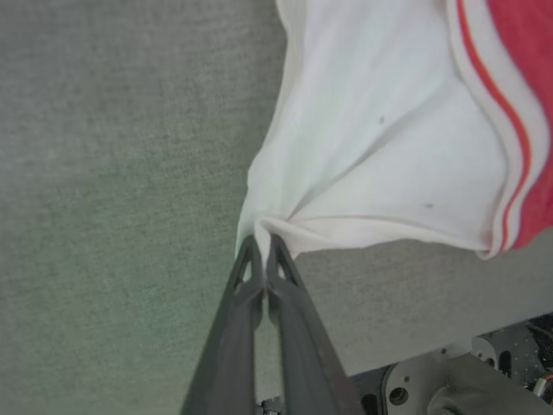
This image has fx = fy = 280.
- pixel x=76, y=32 observed depth: 106 mm
- Euclidean distance pixel x=236, y=212 to pixel x=69, y=75: 87 mm
- pixel x=240, y=129 to pixel x=76, y=32 dist: 76 mm
- pixel x=240, y=129 camera range: 115 mm
- Distance (pixel x=176, y=252, pixel x=33, y=297): 66 mm
- range to pixel x=33, y=297: 117 mm
- pixel x=69, y=75 distance to camera: 107 mm
